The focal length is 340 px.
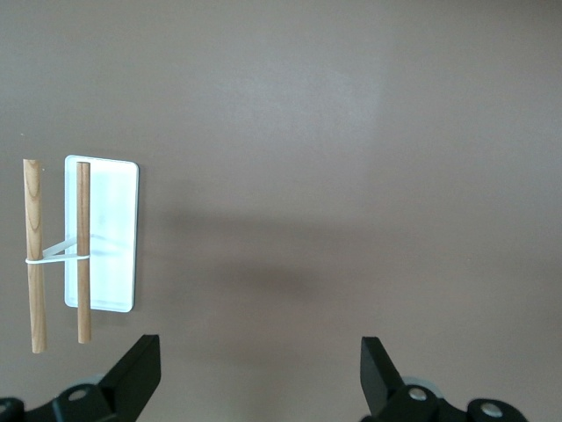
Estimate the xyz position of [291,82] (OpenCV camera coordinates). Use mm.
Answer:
(11, -193, 494)

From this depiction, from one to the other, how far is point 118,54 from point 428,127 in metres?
0.466

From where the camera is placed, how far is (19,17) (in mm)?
473

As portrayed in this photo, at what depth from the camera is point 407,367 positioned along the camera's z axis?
591 mm

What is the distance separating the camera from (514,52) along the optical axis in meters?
0.491

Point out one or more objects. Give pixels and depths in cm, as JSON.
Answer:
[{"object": "rack", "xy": [113, 229], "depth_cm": 52.7}]

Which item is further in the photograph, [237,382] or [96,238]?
[237,382]

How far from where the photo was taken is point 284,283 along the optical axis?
55.9 centimetres

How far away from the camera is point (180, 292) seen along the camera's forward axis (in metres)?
0.559

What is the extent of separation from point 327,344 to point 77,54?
1.939 feet

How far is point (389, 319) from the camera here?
573 millimetres

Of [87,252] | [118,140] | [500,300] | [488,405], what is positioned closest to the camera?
[488,405]

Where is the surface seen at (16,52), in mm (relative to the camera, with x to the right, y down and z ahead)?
(-381, -231, 482)

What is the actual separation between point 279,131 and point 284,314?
0.297 meters

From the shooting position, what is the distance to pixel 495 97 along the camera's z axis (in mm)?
502

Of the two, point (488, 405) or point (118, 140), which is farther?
point (118, 140)

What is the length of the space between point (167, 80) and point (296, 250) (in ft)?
1.048

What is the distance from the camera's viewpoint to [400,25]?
0.481 meters
